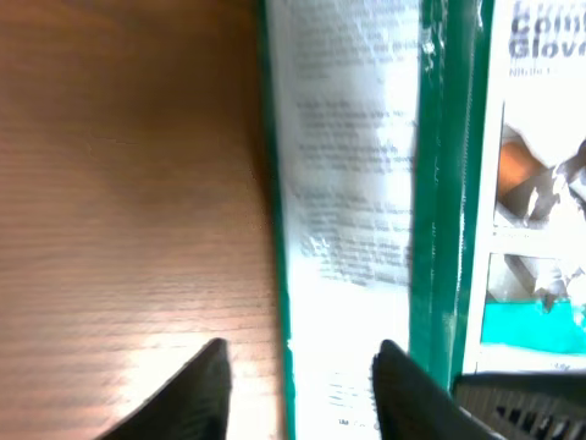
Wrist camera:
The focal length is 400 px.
What's the 3D distance pixel [122, 116] to pixel [42, 375]?
Answer: Roughly 12.0 cm.
Distance of pixel [42, 375] from the lens?
Answer: About 17.5 cm from the camera.
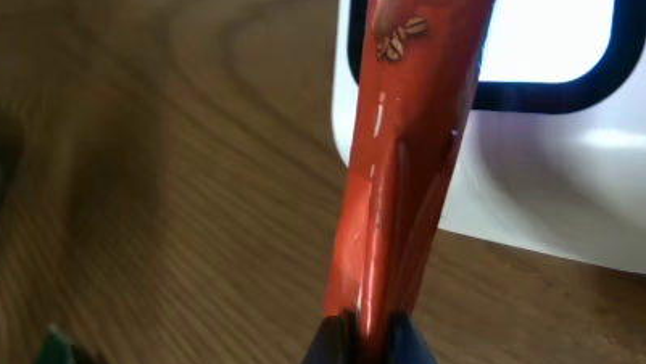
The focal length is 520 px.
What's the 3D distance pixel [44, 110] to pixel [572, 55]?
Answer: Roughly 47.0 cm.
Distance of pixel [71, 129] from the lens?
Answer: About 41.7 cm from the camera.
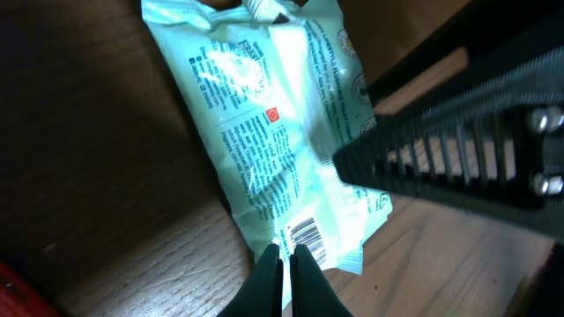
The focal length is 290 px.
What's the 3D distance pixel [133, 51] to pixel [62, 29]?
Answer: Roughly 2.1 cm.
Distance of pixel [486, 303] from the lens?
Answer: About 26.0 cm from the camera.
